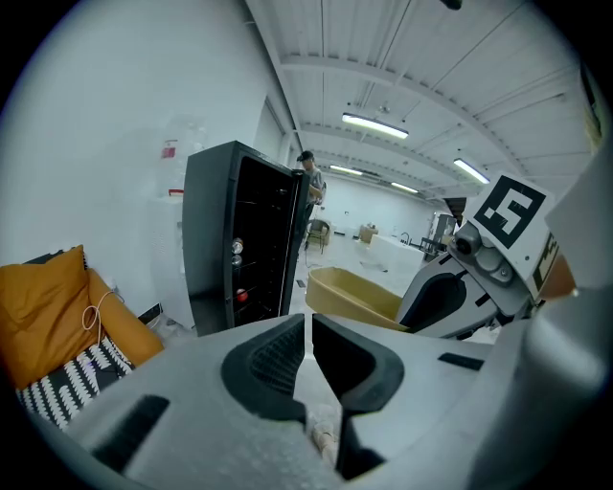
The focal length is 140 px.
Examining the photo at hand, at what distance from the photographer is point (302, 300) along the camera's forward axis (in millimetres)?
1504

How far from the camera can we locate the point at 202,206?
16.84 inches

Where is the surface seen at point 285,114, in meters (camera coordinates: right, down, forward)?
(-0.409, -2.631, 2.306)

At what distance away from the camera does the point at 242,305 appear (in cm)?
82.0

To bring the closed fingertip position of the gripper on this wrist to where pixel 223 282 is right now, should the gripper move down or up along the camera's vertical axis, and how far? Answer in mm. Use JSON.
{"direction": "down", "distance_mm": 72}

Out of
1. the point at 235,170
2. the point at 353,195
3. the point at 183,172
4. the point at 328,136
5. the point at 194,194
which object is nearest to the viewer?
the point at 235,170

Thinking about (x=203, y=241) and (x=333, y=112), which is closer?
(x=203, y=241)

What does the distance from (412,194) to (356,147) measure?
10.935 feet

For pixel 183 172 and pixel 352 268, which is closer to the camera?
pixel 183 172

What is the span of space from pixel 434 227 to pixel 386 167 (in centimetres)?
317.5

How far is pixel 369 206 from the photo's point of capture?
5.354 metres

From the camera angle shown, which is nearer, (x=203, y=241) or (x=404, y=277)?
(x=203, y=241)

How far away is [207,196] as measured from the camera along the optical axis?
40.8 cm

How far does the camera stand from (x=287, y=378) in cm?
7.9

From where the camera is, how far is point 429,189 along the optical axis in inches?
162.70

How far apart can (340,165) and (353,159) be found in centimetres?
50.0

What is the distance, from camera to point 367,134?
2.805 meters

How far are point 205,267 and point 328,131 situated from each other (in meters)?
3.895

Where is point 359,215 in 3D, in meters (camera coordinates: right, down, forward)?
(2.103, -1.152, 5.445)

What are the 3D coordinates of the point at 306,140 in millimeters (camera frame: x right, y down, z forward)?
(-8, -3039, 3647)

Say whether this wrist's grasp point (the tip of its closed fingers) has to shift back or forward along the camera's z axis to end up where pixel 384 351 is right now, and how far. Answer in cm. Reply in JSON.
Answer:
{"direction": "back", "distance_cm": 5.5}

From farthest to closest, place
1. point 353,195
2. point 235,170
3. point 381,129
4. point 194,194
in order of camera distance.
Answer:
point 353,195 → point 381,129 → point 194,194 → point 235,170

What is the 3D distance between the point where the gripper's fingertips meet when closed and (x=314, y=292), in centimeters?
6.5

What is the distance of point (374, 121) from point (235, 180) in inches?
108.57

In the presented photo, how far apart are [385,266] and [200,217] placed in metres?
3.341

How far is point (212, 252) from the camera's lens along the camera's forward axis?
0.431 meters

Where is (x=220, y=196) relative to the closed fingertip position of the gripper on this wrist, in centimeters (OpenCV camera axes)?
(-25.8, -19.5, 26.6)
